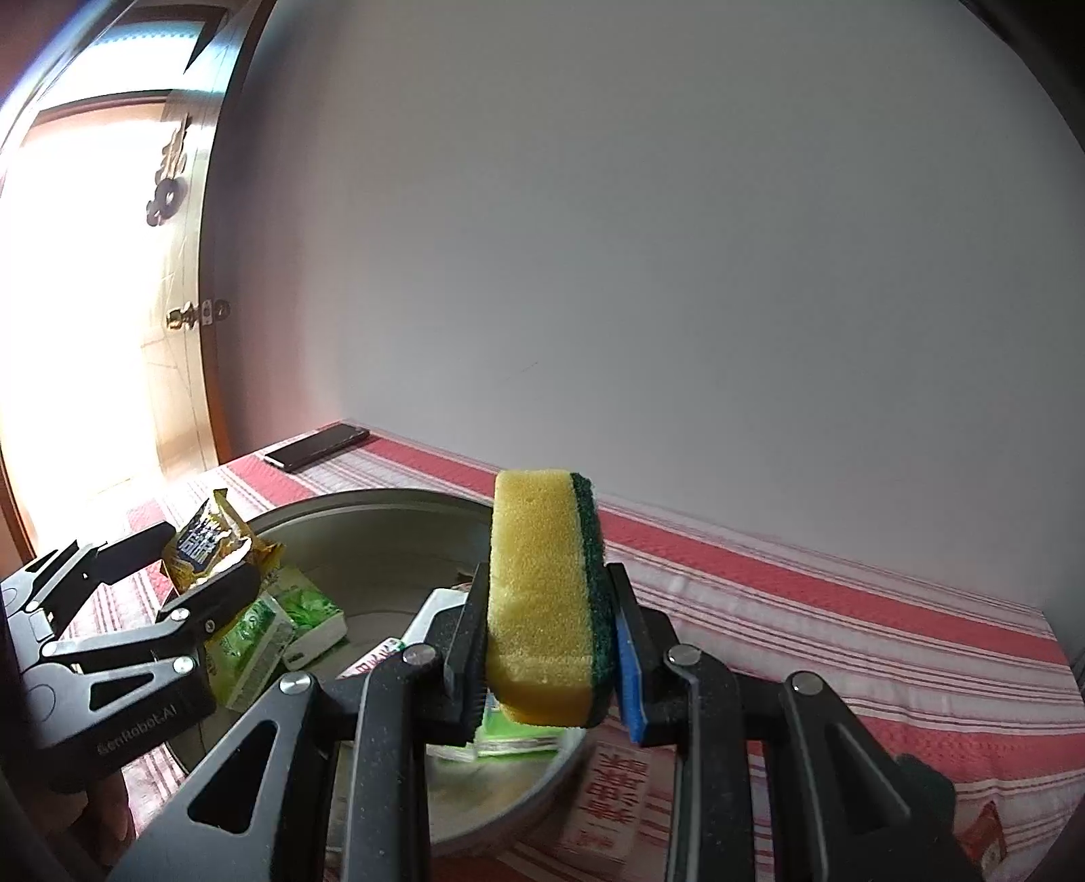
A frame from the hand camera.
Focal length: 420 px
the yellow-green sponge at column 551, row 614 - width	0.031 m
the yellow-green sponge at column 551, row 614 range from camera	0.096 m
